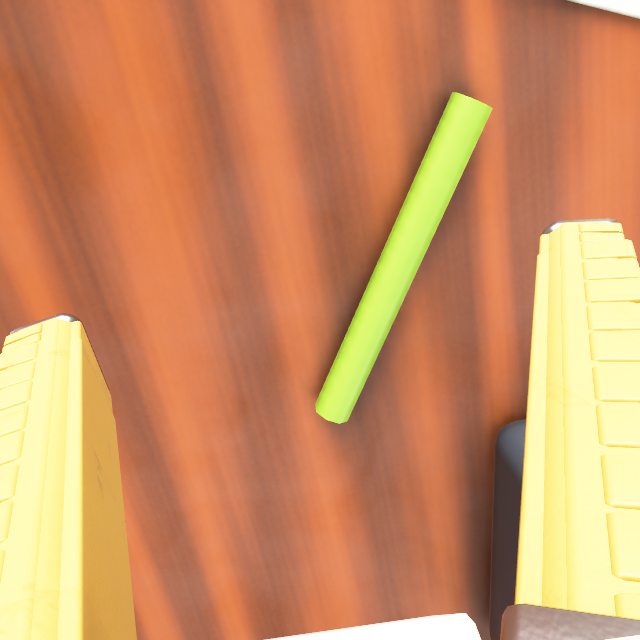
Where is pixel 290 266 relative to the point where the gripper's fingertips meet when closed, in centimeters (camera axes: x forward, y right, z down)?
(8.1, -1.0, -2.0)

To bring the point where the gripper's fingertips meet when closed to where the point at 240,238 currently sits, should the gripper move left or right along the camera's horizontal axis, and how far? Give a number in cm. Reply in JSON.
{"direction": "left", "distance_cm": 3.0}

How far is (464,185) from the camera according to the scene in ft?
0.807

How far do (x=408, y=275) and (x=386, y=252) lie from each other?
0.013 m

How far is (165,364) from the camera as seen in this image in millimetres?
259

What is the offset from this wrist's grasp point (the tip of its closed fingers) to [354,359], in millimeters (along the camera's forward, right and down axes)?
(84, 16, 18)

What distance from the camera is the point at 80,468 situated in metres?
0.101

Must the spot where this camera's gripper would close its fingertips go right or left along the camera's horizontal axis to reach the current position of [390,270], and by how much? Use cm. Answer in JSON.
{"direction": "right", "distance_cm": 3.0}

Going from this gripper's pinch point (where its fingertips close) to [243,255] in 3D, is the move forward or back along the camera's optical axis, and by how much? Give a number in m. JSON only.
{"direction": "forward", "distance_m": 0.076}

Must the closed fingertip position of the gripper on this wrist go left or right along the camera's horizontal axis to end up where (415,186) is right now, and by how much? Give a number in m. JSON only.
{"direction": "right", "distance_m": 0.038}

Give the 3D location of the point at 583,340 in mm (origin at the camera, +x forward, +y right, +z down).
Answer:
(102, 44, 3)

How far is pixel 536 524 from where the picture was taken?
72 mm

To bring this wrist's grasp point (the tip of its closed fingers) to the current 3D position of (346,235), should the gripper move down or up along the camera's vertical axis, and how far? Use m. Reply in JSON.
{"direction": "up", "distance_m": 0.033}

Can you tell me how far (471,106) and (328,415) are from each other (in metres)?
0.135

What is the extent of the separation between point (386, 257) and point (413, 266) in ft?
0.037

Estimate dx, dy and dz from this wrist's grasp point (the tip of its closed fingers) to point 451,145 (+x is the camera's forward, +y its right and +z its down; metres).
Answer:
(0.055, 0.050, -0.062)

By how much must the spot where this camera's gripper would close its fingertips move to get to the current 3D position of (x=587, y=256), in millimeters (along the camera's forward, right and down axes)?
(-38, 59, -12)

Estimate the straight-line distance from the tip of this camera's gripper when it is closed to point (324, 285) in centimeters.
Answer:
8.7

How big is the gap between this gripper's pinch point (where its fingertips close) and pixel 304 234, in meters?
0.083

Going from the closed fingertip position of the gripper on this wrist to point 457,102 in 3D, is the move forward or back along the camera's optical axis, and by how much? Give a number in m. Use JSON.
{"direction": "forward", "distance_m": 0.052}
